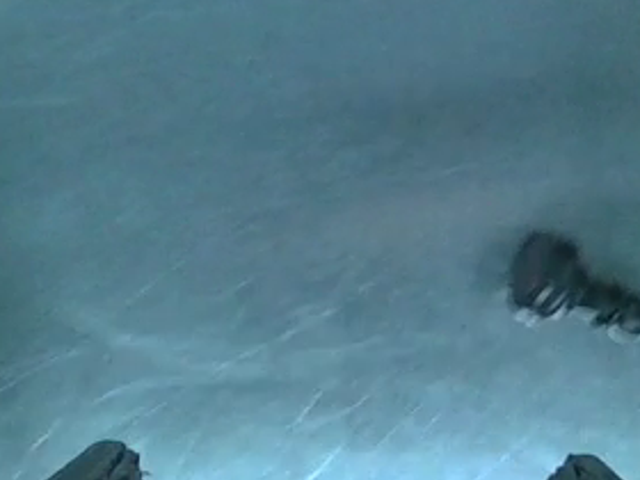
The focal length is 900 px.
1. distance from camera to the spot at (529, 446) in cm? No need to be exact. Use a full sentence.
From the viewpoint of this photo, the spot at (529, 446) is 17 cm away.
2. distance from camera to the spot at (177, 277) in cm? No need to be exact. Use a full sentence.
From the viewpoint of this photo, the spot at (177, 277) is 17 cm away.
3. distance from camera to the spot at (282, 33) in cm? No need to be exact. Use a full sentence.
From the viewpoint of this photo, the spot at (282, 33) is 16 cm away.
4. distance from camera to the spot at (341, 147) in cm? No need to be exact. Use a full sentence.
From the viewpoint of this photo, the spot at (341, 147) is 16 cm away.
5. distance from camera to the spot at (124, 232) in cm? No need to be exact. Use a full sentence.
From the viewpoint of this photo, the spot at (124, 232) is 17 cm away.
6. distance from camera to the spot at (600, 145) in cm? No need to be exact. Use a full sentence.
From the viewpoint of this photo, the spot at (600, 145) is 16 cm away.
7. The spot at (145, 149): more than 30 cm from the lens or not? (Y/N)
N.
8. need distance the spot at (282, 33) to the spot at (600, 145)
[cm] No need to be exact. Use a full sentence.
The direct distance between the spot at (282, 33) and the spot at (600, 145) works out to 6 cm.
